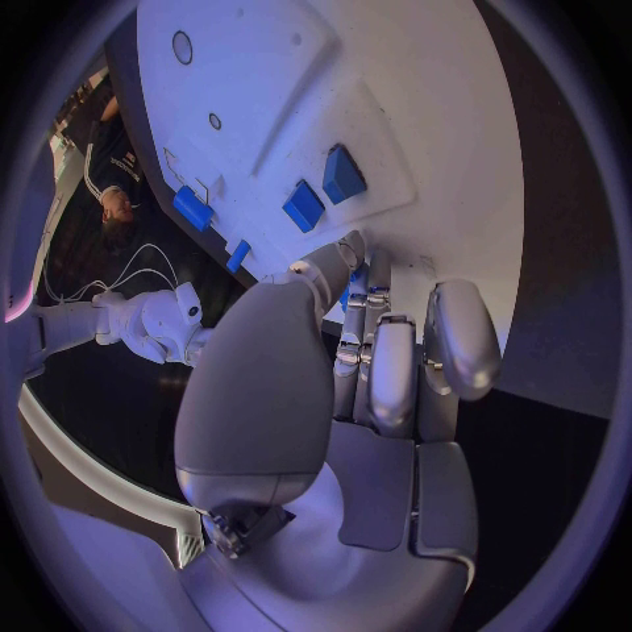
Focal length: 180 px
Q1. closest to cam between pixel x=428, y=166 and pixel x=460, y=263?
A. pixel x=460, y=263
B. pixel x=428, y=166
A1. B

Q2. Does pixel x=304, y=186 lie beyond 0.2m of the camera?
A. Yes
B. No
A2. B

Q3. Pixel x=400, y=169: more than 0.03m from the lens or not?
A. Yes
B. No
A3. A

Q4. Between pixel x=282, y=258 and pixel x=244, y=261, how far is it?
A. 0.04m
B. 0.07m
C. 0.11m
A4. C

